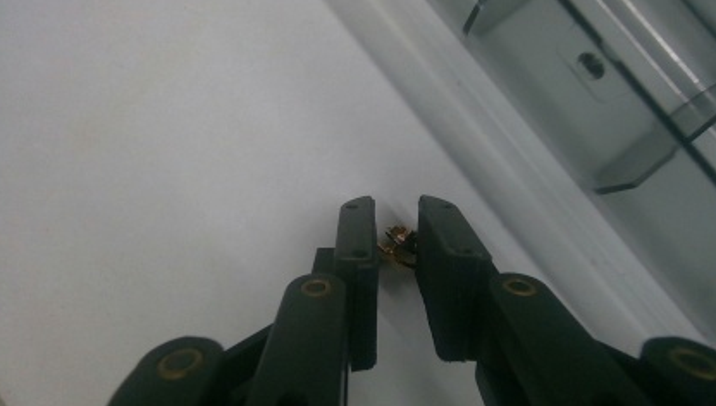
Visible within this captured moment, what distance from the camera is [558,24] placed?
7.8 cm

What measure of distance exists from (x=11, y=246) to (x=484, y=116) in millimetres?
146

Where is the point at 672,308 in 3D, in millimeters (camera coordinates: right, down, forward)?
(93, 31, 111)

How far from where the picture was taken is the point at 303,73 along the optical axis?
116 mm

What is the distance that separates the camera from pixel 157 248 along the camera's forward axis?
0.356 ft

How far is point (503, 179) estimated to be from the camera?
0.114m

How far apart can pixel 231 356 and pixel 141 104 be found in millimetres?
89

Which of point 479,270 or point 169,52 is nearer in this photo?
point 479,270

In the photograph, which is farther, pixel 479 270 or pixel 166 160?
pixel 166 160

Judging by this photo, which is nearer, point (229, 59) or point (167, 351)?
point (167, 351)

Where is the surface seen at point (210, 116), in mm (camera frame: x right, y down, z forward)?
(-45, -27, 113)

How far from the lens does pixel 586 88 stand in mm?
83

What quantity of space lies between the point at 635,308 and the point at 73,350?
0.164 m

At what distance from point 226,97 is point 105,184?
0.044 metres

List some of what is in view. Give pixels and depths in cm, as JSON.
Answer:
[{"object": "box wall", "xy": [611, 100], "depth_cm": 7.9}]

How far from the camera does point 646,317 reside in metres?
0.111

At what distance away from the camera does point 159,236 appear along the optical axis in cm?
10.9

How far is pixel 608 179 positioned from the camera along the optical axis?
0.098m
